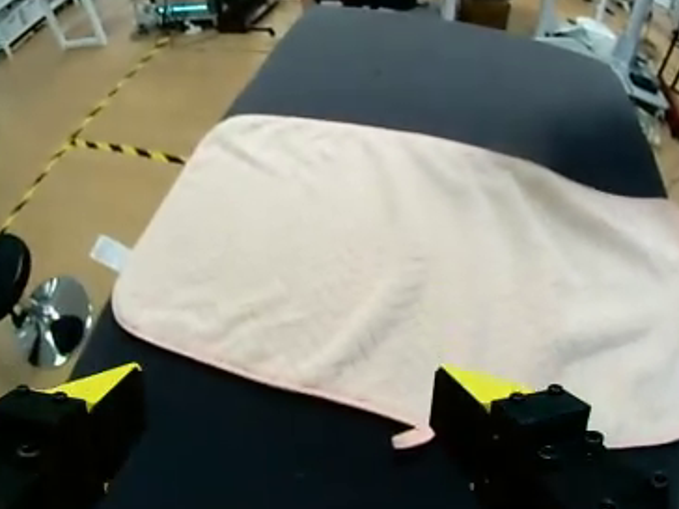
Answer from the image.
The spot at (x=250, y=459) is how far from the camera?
About 29.9 centimeters.
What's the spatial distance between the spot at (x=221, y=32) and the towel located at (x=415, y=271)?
About 219.0 centimeters.
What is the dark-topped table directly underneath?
The dark-topped table is under a pale pink towel.
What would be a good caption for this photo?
A pale pink towel lies spread over a dark table in front of two black and yellow grippers.
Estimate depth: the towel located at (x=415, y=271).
About 38.9 centimeters.
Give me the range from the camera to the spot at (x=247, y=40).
About 190.7 centimeters.
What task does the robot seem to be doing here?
It seems to be getting ready to handle a cloth, perhaps to fold or flatten it.
